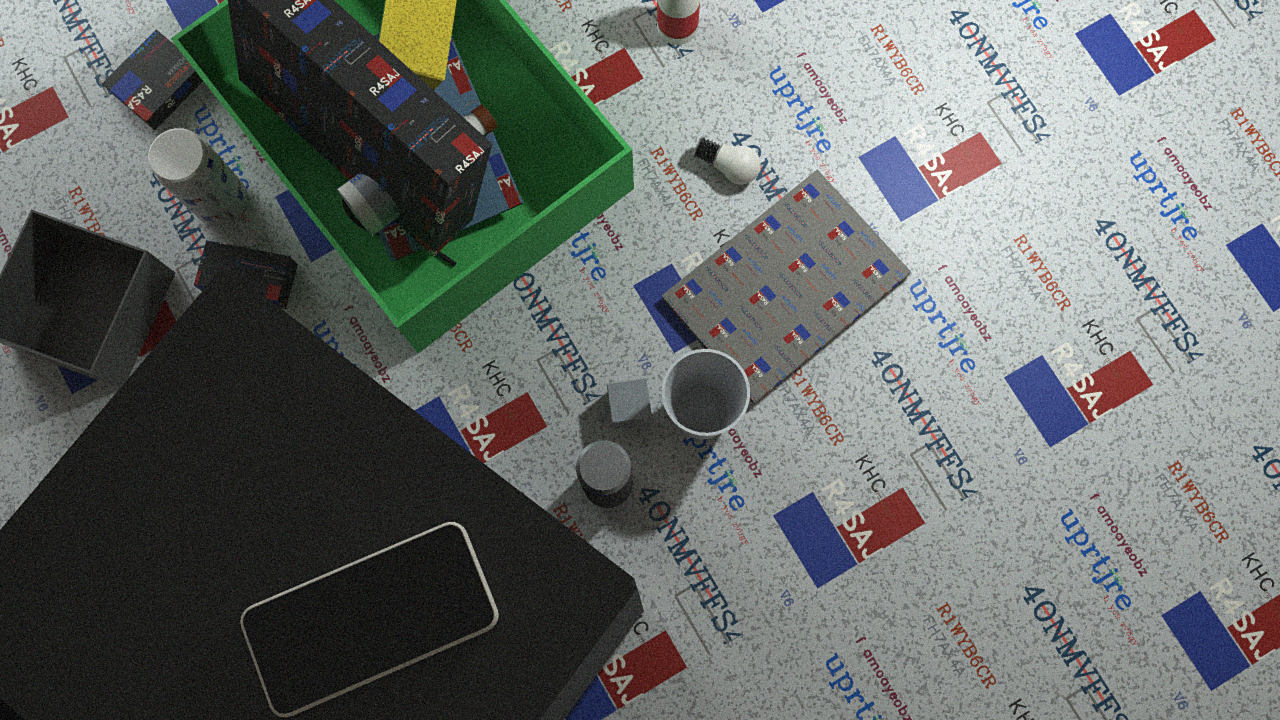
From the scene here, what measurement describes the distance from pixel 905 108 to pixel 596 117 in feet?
1.199

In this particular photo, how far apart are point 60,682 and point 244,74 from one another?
78.8cm

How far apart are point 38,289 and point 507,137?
539mm

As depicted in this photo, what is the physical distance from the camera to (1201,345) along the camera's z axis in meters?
1.419

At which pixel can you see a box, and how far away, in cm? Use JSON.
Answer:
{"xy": [153, 80], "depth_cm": 146.5}

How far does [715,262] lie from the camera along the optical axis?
1.428m

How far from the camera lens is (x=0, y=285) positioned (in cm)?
136.4

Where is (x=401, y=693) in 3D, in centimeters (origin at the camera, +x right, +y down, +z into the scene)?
(-14.0, 19.6, 77.0)

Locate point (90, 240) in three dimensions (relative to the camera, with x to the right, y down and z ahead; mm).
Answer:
(-596, -130, 1423)

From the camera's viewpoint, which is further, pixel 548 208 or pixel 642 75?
pixel 642 75

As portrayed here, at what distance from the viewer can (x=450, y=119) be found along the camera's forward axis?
4.062 ft

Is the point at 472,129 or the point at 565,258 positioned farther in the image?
the point at 565,258

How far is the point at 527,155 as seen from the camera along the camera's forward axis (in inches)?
57.80

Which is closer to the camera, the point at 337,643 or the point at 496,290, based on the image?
the point at 337,643

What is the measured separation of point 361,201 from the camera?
1348 mm

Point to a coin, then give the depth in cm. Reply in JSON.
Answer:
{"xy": [250, 238], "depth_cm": 145.2}

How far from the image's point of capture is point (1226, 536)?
1376 mm

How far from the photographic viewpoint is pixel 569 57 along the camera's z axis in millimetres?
1496

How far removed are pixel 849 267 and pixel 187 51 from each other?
0.748m
